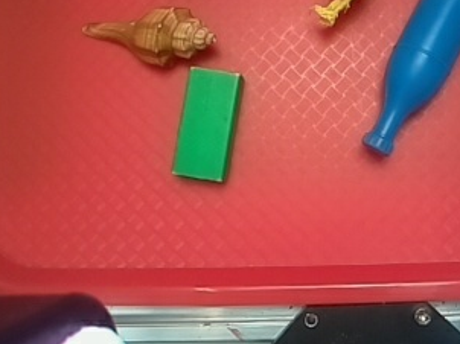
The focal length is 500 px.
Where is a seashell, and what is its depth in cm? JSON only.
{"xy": [160, 37], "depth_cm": 27.1}
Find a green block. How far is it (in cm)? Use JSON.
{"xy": [209, 124], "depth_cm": 28.1}
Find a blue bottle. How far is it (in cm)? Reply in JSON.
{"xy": [427, 57], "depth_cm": 27.1}
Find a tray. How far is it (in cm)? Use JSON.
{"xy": [294, 265], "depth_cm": 28.5}
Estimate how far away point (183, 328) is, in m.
0.28
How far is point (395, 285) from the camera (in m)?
0.27
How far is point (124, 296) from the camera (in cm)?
27.8
